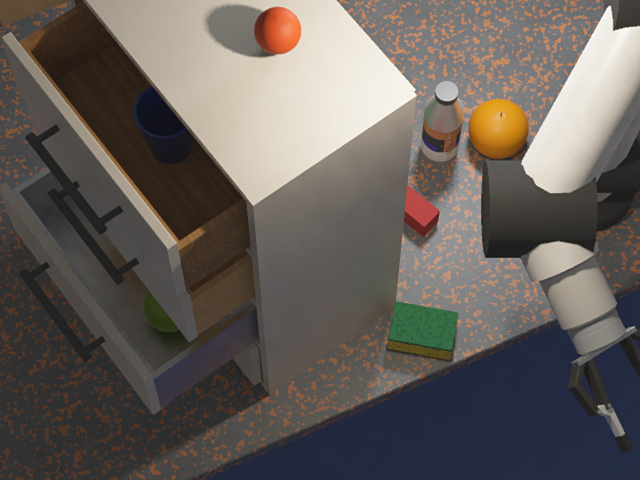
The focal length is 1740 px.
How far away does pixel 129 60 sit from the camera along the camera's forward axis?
199.3 centimetres

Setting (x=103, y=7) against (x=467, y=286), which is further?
(x=467, y=286)

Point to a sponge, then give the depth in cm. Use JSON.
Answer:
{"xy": [422, 330], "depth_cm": 229.8}

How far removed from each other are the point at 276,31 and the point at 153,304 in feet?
1.544

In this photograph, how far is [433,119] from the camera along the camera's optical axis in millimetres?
2328

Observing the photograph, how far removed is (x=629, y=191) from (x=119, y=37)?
80.0cm

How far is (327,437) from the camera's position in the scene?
2957 millimetres

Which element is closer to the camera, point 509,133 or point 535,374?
point 509,133

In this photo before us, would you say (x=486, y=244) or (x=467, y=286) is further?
(x=467, y=286)

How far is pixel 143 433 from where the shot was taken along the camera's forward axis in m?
2.280

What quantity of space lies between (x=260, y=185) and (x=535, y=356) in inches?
52.88

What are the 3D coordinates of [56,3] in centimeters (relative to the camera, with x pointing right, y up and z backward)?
(-38.5, 34.6, -254.1)

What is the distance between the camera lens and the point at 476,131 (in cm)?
239.4

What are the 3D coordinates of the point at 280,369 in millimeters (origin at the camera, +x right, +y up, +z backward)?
(-51, -167, -2243)

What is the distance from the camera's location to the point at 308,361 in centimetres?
229.4

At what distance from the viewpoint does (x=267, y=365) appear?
2195mm

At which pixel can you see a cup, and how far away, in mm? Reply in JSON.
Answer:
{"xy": [162, 128], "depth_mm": 1951}

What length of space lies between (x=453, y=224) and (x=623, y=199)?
23.4cm

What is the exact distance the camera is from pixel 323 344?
2278 millimetres
